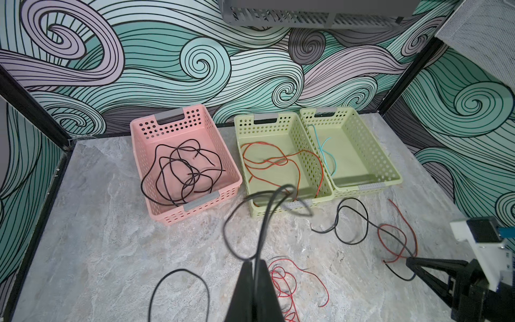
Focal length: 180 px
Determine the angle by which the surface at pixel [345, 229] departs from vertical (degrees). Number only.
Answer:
90
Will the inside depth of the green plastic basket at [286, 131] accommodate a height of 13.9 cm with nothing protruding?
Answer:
no
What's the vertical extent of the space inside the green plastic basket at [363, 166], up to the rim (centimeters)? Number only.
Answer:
8.0
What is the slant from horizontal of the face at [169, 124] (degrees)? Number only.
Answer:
81
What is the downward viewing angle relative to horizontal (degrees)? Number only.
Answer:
53
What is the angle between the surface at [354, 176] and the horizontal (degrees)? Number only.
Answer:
2
